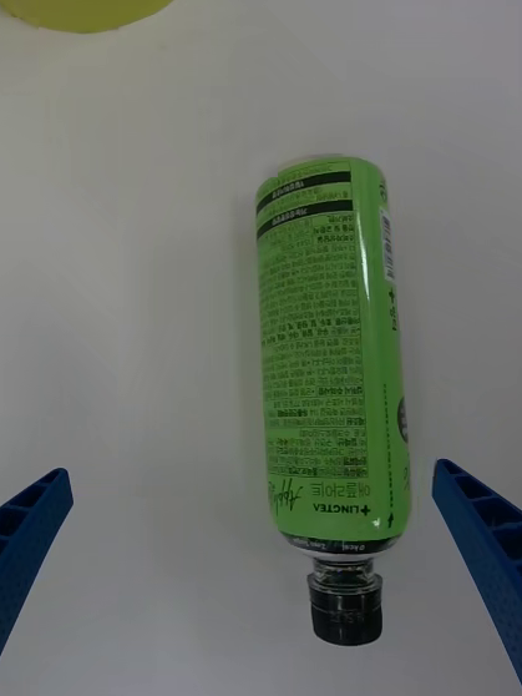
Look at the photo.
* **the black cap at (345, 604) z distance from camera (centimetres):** 20
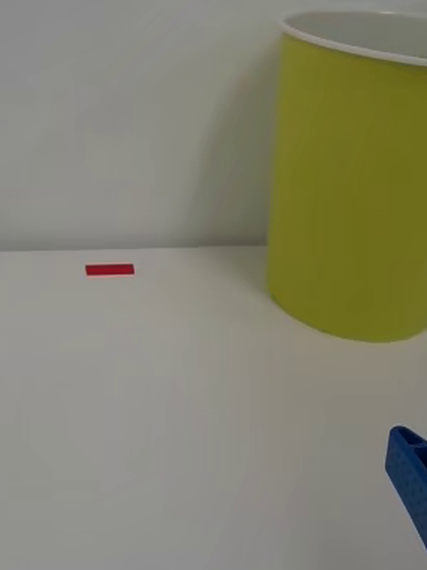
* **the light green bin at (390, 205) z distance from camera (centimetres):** 43
